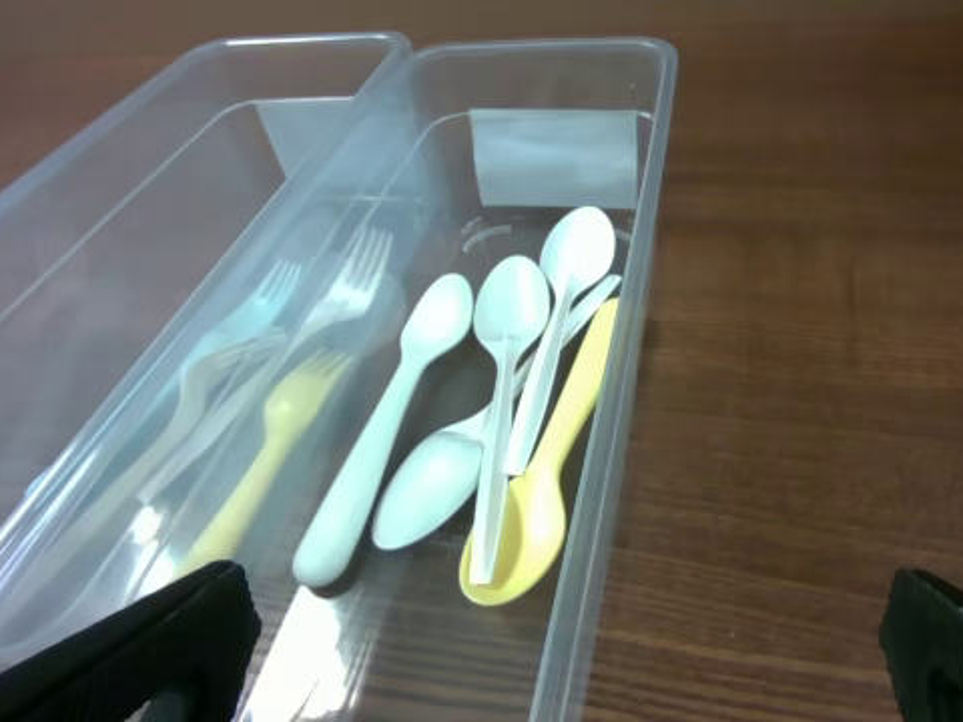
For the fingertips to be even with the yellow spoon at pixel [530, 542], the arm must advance 4 inches.
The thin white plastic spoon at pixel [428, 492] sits 6 inches from the gripper's fingertips.
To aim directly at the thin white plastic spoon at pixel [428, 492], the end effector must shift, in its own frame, down.
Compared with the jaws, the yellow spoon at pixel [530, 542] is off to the left.
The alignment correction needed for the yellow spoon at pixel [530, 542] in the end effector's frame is 1 inch to the left and 3 inches down.
